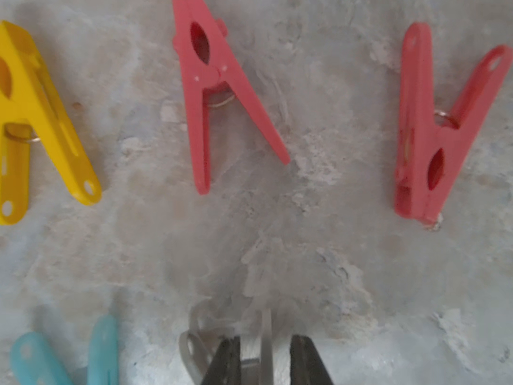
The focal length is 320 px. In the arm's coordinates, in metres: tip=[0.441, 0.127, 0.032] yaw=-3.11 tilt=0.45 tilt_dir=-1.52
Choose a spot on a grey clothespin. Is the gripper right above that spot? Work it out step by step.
Grey clothespin: pixel (265, 359)
Where the gripper would land: (267, 329)
Gap right in the picture ≈ 0.000 m
Gap up in the picture ≈ -0.007 m
Picture right, in the arm's axes = (cos(yaw), sin(yaw)) = (cos(-3.11), sin(-3.11)) = (-1.000, -0.032)
Picture up, in the arm's axes = (-sin(yaw), cos(yaw)) = (0.032, -1.000)
Move = gap right × picture right + gap up × picture up = 0.000 × (-1.000, -0.032) + (-0.007) × (0.032, -1.000) = (0.000, 0.007) m
New position = tip + move = (0.441, 0.127) + (0.000, 0.007) = (0.441, 0.134) m
Length of the move = √(0.000² + 0.007²) = 0.007 m
Lined up (within 0.02 m)? 0.007 < 0.02, so yes
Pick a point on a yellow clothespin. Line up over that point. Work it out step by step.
Yellow clothespin: pixel (31, 124)
Where the gripper would land: (267, 329)
Gap right in the picture ≈ -0.073 m
Gap up in the picture ≈ 0.063 m
Picture right, in the arm's axes = (cos(yaw), sin(yaw)) = (cos(-3.11), sin(-3.11)) = (-1.000, -0.032)
Picture up, in the arm's axes = (-sin(yaw), cos(yaw)) = (0.032, -1.000)
Move = gap right × picture right + gap up × picture up = -0.073 × (-1.000, -0.032) + 0.063 × (0.032, -1.000) = (0.075, -0.061) m
New position = tip + move = (0.441, 0.127) + (0.075, -0.061) = (0.516, 0.066) m
Length of the move = √(0.075² + (-0.061)²) = 0.097 m
Already lined up (within 0.02 m)? 0.097 ≥ 0.02, so no
